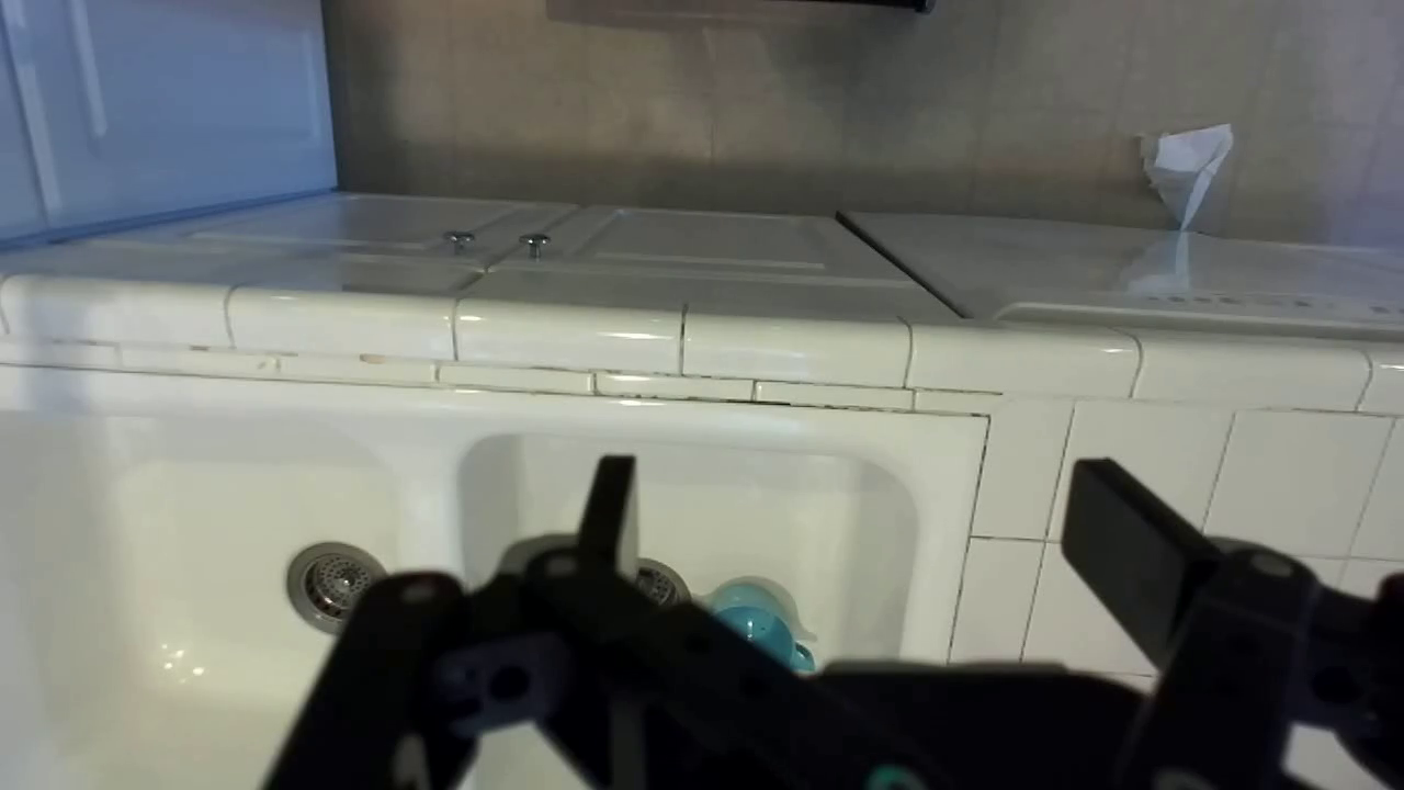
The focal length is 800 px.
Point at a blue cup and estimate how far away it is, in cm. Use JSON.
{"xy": [748, 607], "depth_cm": 81.4}
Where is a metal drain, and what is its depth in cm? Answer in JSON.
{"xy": [333, 568], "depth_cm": 88.5}
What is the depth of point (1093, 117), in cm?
113.6
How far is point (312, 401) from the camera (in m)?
0.58
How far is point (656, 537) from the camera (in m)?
0.82
